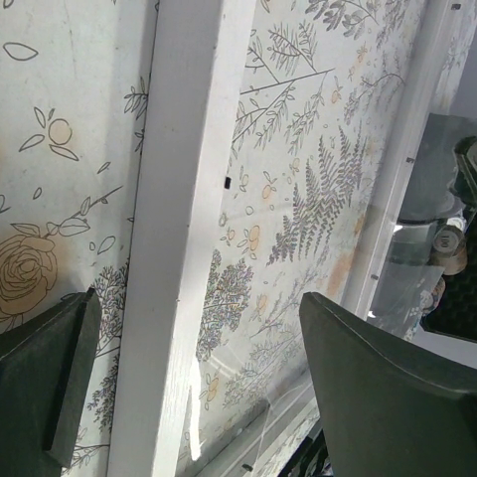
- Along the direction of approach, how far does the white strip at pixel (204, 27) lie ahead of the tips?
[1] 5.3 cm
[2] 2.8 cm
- 1
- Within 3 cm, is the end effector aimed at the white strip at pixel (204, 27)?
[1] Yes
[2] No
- 2
